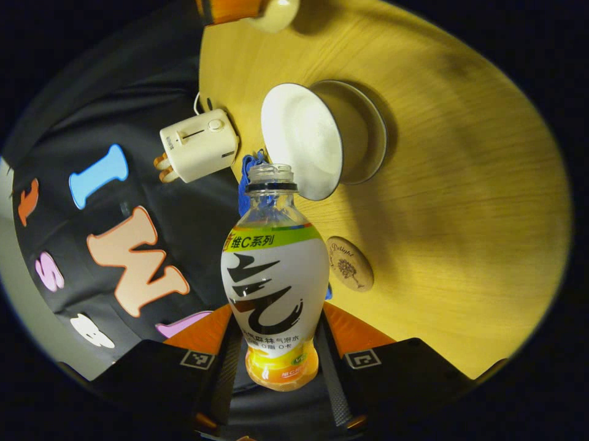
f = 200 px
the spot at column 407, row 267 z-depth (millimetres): 161
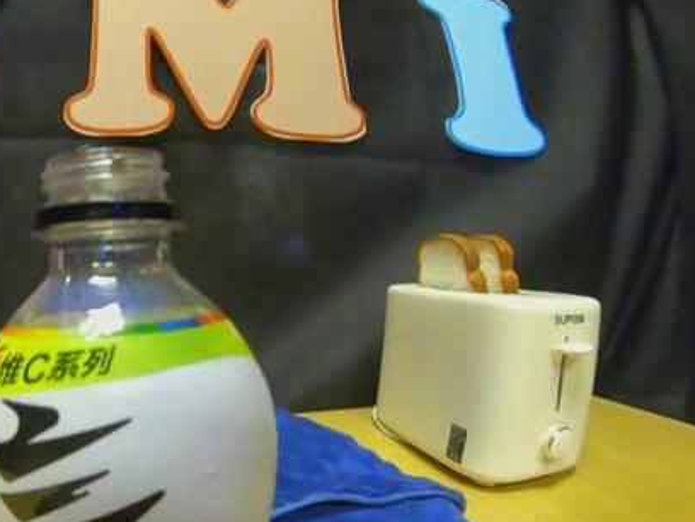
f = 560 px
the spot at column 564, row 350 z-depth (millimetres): 372
